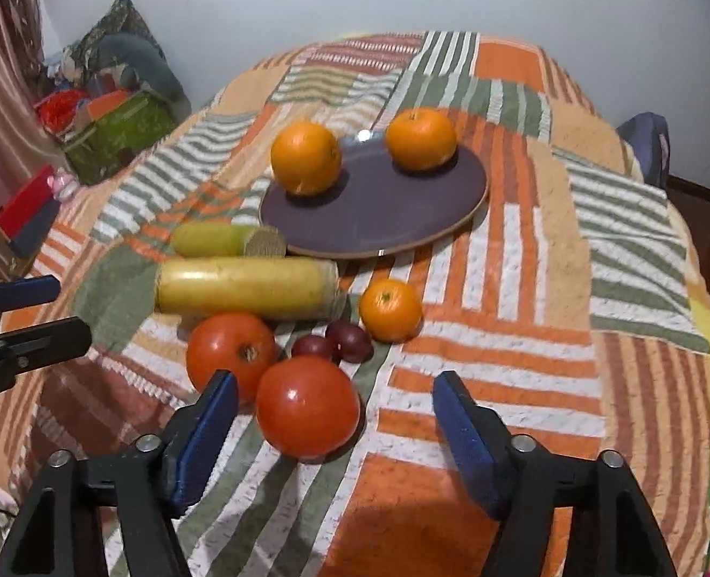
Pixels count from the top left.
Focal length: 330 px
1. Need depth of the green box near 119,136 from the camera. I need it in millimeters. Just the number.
1084
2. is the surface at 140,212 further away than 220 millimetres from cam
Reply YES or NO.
YES
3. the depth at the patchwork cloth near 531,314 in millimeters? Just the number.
184
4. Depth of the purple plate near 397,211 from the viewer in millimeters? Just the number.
257
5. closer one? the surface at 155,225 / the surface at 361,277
surface at 361,277
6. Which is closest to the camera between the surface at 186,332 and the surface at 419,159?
surface at 186,332
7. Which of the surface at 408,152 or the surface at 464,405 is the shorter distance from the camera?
surface at 464,405
